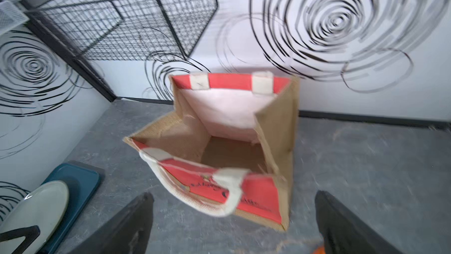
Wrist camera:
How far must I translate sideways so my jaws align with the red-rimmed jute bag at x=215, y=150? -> Left 58 mm.
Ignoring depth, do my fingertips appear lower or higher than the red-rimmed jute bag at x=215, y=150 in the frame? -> Lower.
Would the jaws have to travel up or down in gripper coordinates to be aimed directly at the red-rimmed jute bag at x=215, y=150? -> Down.
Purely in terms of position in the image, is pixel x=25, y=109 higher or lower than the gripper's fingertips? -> Higher.
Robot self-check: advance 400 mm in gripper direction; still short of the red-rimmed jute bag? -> No.
